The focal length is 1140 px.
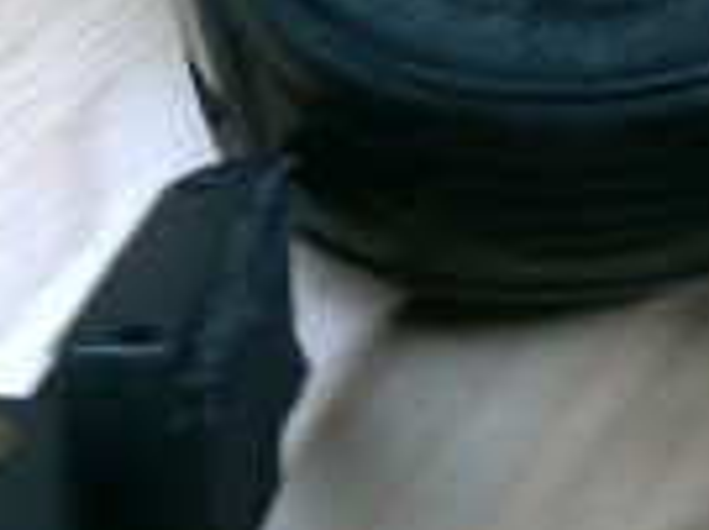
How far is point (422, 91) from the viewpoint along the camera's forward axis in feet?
0.29

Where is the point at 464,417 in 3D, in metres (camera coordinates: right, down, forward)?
(0.011, 0.015, 0.112)

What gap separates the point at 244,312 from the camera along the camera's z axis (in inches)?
3.14

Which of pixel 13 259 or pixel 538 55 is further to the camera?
pixel 13 259

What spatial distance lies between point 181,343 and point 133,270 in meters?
0.01

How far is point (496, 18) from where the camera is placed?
0.09 m

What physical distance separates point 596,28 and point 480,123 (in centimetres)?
1.2

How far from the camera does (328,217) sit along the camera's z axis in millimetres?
100

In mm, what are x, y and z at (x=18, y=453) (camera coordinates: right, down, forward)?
(-20, 11, 72)

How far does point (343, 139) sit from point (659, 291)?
0.04 metres

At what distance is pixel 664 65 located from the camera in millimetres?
86

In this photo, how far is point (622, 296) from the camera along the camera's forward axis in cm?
11.0

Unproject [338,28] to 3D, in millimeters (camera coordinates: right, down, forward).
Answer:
(-1, -18, 90)

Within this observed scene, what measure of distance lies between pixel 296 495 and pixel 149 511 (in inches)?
1.51

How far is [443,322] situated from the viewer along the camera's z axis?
0.12m

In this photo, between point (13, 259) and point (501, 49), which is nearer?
point (501, 49)

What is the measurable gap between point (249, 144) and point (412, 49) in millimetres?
21

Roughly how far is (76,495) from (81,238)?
2.23 inches

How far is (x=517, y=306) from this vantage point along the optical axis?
0.11 metres

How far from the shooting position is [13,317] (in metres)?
0.12
